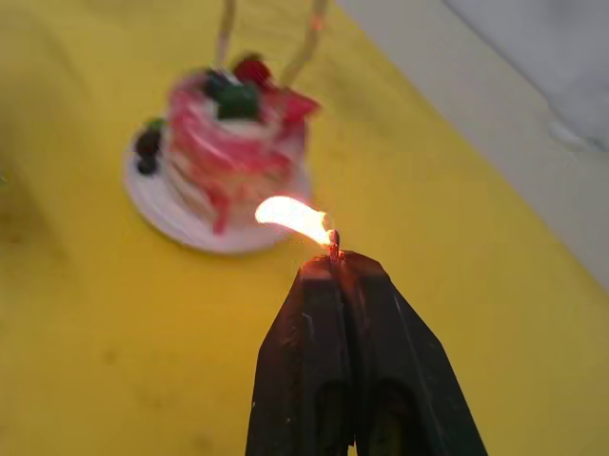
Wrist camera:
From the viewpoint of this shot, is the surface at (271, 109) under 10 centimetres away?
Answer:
no
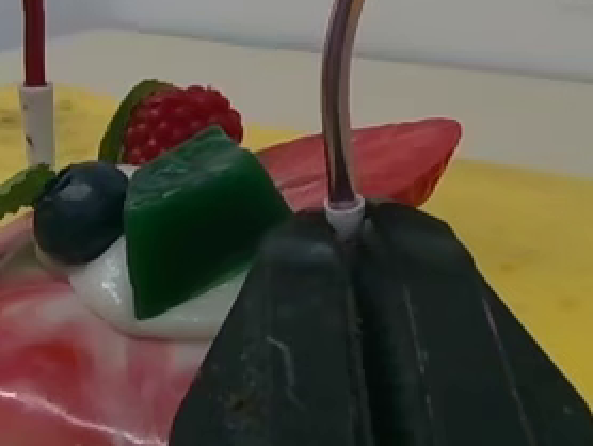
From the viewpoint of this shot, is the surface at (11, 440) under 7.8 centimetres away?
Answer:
no
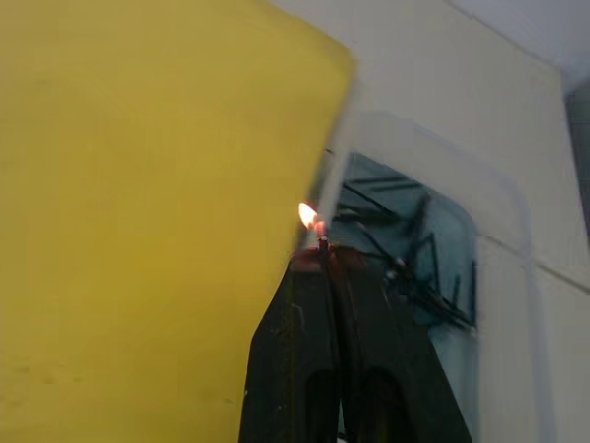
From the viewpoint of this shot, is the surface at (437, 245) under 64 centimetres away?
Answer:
yes
